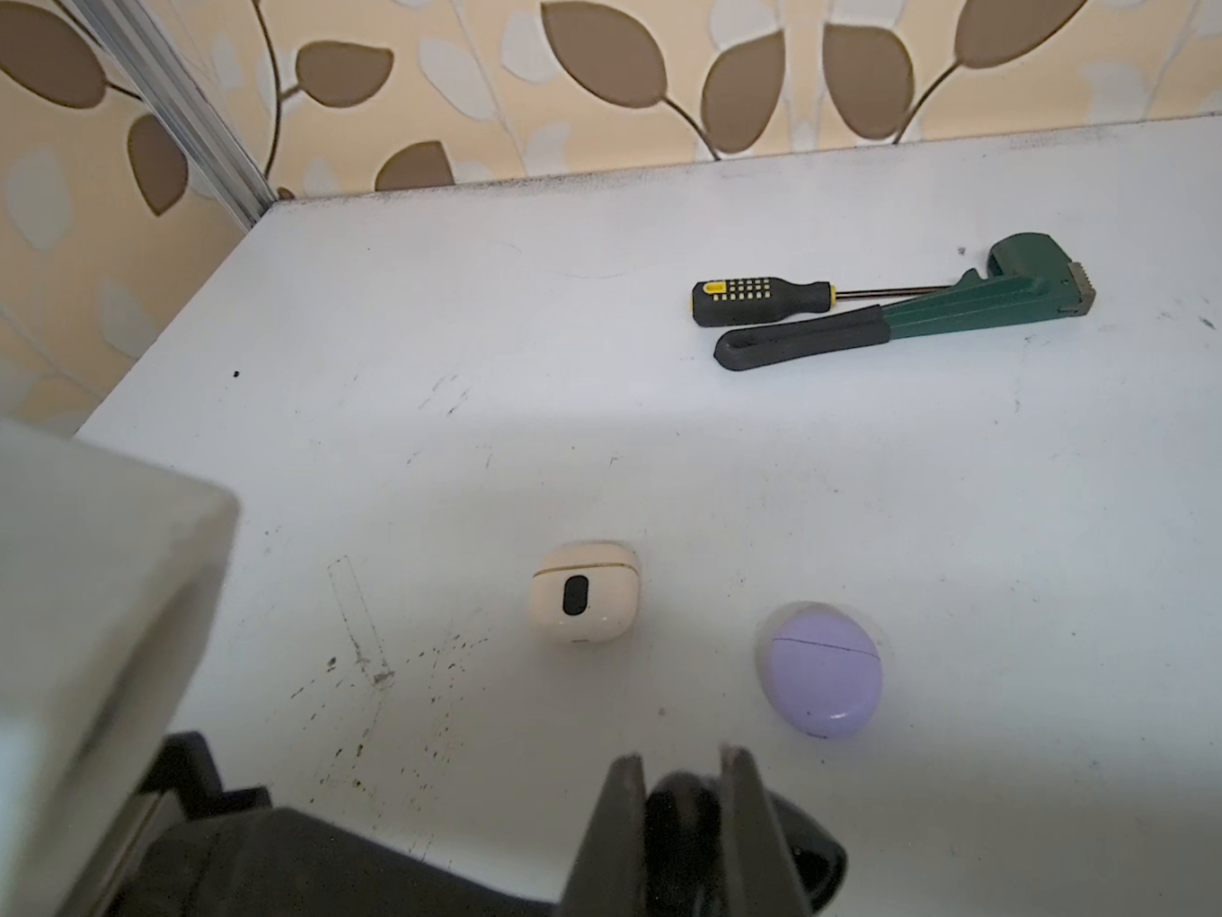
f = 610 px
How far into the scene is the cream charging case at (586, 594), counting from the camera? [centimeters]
28.7 centimeters.
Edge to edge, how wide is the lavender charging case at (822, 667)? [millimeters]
52 millimeters.
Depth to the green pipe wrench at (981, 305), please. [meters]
0.365 meters.
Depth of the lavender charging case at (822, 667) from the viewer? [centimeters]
25.4 centimeters.
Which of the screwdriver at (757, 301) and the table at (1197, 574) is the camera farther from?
The screwdriver.
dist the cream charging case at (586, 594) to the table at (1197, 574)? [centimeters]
27.6 centimeters.
